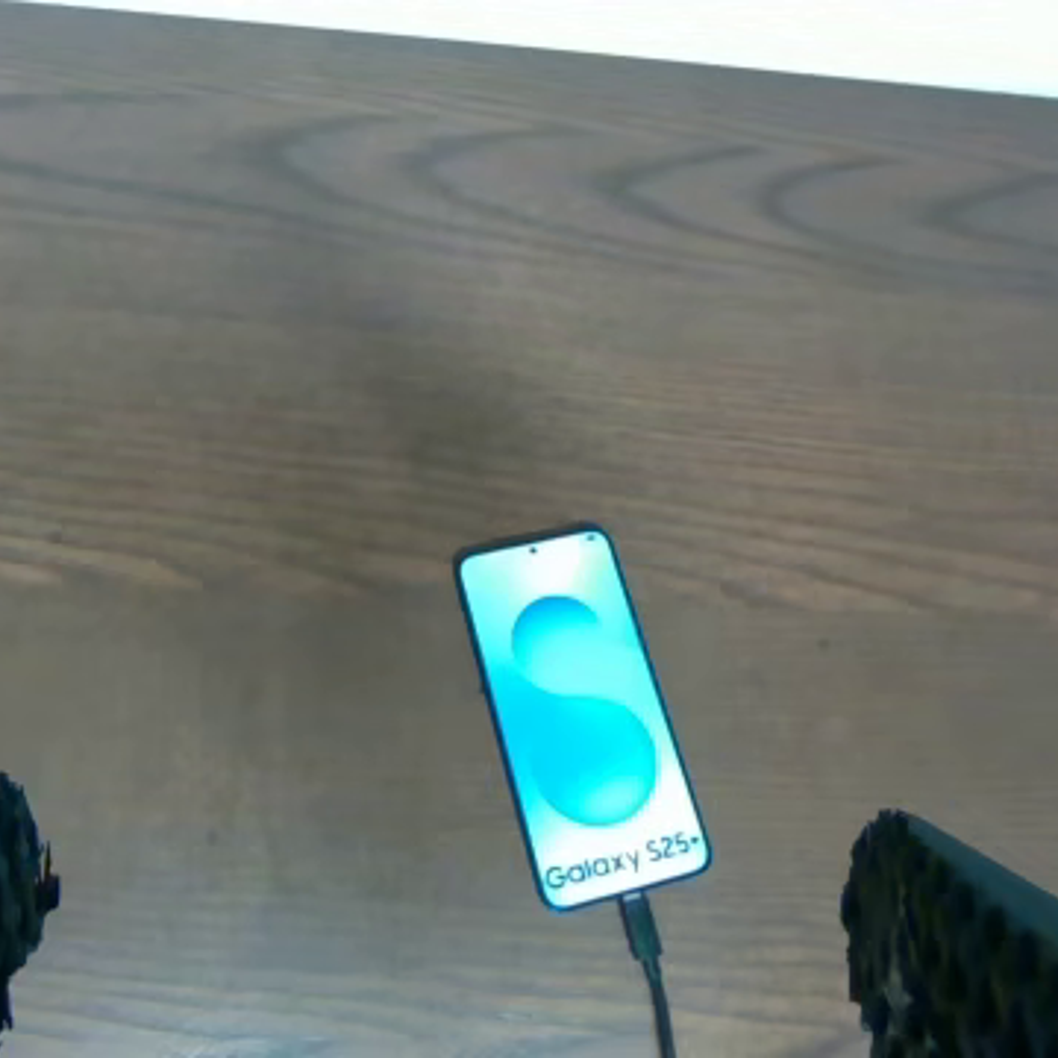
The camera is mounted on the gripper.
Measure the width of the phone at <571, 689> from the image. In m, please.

0.074 m

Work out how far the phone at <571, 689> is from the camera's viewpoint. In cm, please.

42.2 cm

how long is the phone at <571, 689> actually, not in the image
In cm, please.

16.1 cm

